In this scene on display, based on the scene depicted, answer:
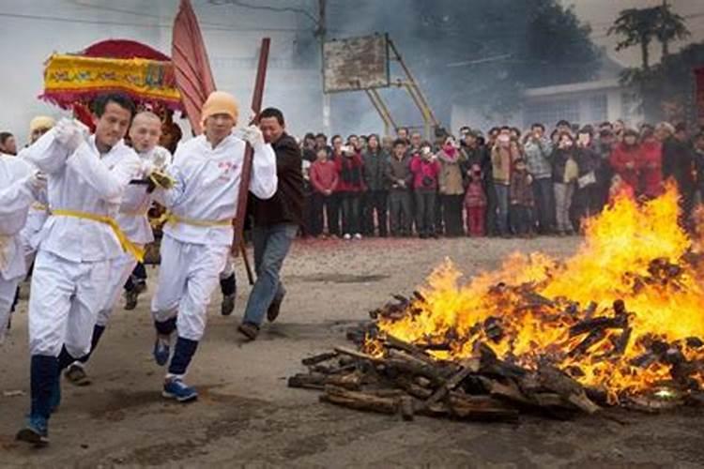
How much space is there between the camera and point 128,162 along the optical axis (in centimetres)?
512

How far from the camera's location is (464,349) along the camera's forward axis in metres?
5.86

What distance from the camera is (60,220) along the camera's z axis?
4.94 m

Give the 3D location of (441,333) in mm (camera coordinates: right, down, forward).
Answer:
(641, 708, 6254)

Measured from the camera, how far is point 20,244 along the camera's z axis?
5426 millimetres

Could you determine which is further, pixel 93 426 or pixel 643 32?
pixel 643 32

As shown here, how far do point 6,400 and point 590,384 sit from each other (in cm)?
363

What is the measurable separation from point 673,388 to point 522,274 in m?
2.32

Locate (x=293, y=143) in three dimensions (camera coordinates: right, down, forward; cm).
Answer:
(-53, -82, 787)

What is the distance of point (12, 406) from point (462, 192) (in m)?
11.6

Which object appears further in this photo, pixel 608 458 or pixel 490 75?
pixel 490 75

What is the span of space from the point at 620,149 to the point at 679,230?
7811 millimetres

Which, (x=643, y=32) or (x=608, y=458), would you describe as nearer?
(x=608, y=458)

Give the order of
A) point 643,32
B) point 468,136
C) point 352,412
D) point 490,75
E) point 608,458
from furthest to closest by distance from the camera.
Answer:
point 490,75
point 643,32
point 468,136
point 352,412
point 608,458

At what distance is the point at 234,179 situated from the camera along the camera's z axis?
6113 mm

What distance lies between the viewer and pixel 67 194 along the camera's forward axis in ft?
16.2

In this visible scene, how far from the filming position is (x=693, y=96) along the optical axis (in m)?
22.9

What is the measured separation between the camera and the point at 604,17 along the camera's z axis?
92.4 ft

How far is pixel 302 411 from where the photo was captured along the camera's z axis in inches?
206

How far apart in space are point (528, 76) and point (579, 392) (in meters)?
26.9

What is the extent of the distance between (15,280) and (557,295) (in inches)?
153

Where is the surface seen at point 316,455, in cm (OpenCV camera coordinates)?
(-18, 112, 443)

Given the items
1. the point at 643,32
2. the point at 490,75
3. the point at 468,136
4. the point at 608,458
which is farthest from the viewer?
the point at 490,75
